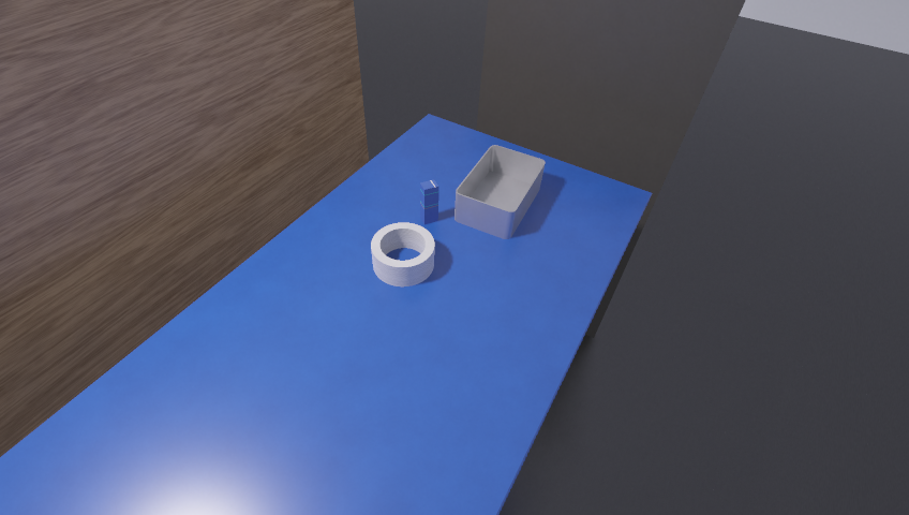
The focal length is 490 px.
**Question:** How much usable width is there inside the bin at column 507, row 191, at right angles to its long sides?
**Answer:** 11.2 cm

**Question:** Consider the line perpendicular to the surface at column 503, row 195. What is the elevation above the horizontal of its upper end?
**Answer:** 90°

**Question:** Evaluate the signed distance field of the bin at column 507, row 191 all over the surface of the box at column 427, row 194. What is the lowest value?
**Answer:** 3.2 cm

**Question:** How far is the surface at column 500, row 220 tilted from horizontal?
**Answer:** 90°

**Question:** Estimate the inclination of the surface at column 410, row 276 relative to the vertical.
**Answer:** 0°

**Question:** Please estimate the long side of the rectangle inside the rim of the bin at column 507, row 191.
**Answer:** 17.5 cm

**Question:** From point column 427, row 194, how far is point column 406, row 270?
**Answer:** 16.0 cm

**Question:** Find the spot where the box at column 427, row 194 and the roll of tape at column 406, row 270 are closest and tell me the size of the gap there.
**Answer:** 5.2 cm

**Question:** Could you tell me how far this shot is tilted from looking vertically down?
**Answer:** 44°

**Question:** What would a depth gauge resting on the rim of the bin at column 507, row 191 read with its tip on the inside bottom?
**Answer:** 6.4 cm

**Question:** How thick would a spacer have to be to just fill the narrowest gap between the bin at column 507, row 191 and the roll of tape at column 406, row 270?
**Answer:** 9.2 cm

